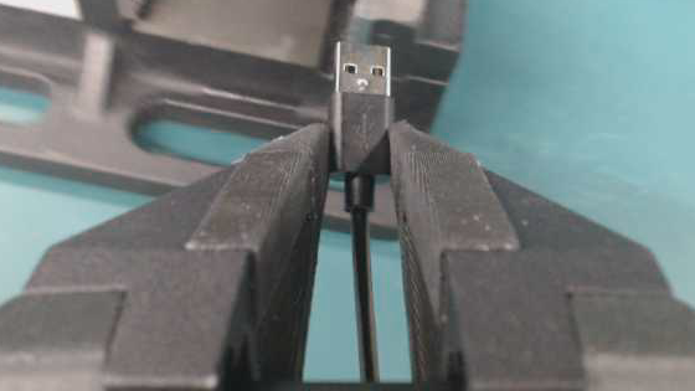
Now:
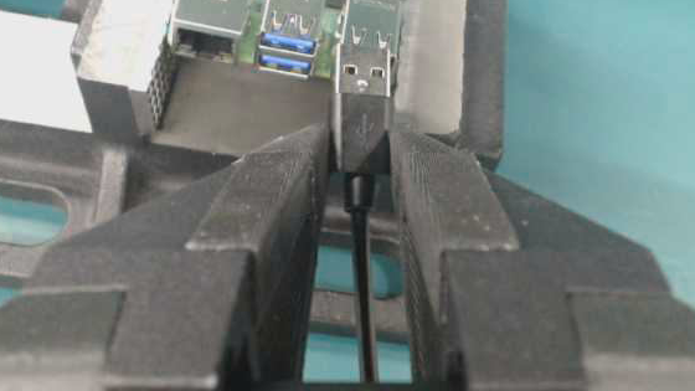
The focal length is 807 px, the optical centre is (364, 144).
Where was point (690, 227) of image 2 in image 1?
[672, 144]
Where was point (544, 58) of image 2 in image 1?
out of view
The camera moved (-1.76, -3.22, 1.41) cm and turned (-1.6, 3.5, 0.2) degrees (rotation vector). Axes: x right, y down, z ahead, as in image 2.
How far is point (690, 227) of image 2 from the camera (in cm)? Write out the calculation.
In image 1: (672, 144)
Lens distortion: small
Without the rotation = (672, 144) rotated by (1.6, -3.5, -0.2) degrees = (617, 121)
Parallax in y = 121 - 227 = -106 px
Pixels from centre = 121 - 144 = -23 px
Depth = (focal length * move down - pixels from centre * move ahead) / parallax = (807 * (-3.22) - (-23) * 1.41) / (-106) = (-2598.54 - (-32.43)) / (-106) = -2566.11 / (-106) = 24.2 cm
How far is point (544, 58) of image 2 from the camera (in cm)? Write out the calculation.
In image 1: out of view, so can't triangulate
Estimated depth: about 26.0 cm
